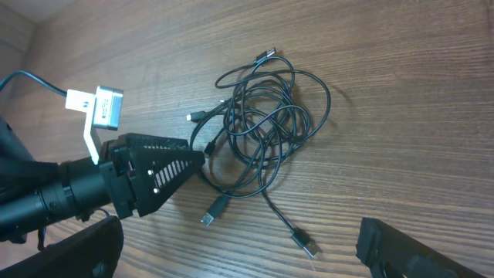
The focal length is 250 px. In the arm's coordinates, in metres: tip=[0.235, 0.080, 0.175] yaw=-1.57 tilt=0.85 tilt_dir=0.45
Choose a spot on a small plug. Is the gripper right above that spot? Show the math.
Small plug: at (301, 236)
Spot straight below the gripper: (326, 224)
Offset right in the picture ≈ -0.026 m
Offset up in the picture ≈ -0.013 m
Picture right, in the arm's axes = (cos(yaw), sin(yaw)) = (cos(-1.57), sin(-1.57)) = (0.001, -1.000)
Picture up, in the arm's axes = (-sin(yaw), cos(yaw)) = (1.000, 0.001)
Move = offset right * picture right + offset up * picture up = -0.026 * (0.001, -1.000) + (-0.013) * (1.000, 0.001) = (-0.013, 0.026) m
New position = tip + move = (0.235, 0.080) + (-0.013, 0.026) = (0.222, 0.106) m
Distance to move = sqrt((-0.013)^2 + 0.026^2) = 0.029 m
Lined up (within 0.02 m)? 0.029 >= 0.02, so no
